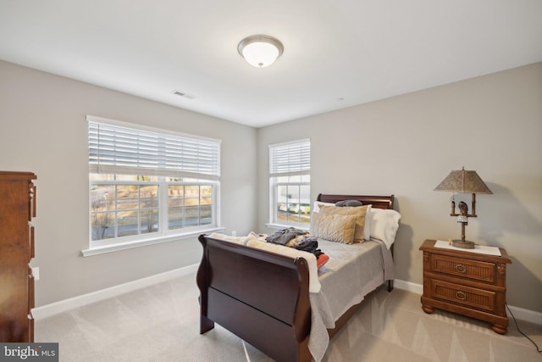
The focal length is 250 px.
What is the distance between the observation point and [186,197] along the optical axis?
152 inches

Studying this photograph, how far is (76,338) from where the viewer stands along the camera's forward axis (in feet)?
7.06

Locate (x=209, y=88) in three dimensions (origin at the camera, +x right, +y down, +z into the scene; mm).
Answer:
(-746, -1122, 2979)

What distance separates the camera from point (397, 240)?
321cm

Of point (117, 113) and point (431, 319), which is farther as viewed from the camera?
point (117, 113)

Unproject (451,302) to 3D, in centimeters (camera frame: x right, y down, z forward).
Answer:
(180, 121, 244)

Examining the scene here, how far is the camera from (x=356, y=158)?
360 cm

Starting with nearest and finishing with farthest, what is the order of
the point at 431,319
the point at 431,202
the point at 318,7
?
the point at 318,7 < the point at 431,319 < the point at 431,202

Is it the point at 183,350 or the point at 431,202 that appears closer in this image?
the point at 183,350

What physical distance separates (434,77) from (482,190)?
129 centimetres

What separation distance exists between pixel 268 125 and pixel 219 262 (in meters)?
3.18

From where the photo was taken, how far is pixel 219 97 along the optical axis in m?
3.29

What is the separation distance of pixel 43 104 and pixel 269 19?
2500mm

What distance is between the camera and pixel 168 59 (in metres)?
2.31

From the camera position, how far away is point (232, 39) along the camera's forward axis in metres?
1.99

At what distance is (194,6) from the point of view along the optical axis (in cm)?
164

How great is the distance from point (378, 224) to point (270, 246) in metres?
1.73

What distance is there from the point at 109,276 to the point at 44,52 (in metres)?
2.43

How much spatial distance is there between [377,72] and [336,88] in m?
0.52

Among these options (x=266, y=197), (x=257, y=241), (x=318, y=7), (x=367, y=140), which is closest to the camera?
(x=318, y=7)

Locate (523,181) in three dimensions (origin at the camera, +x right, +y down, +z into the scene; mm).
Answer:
(2519, 8, 2441)

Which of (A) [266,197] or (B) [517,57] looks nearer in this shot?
(B) [517,57]

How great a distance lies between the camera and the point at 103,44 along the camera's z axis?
6.75 feet
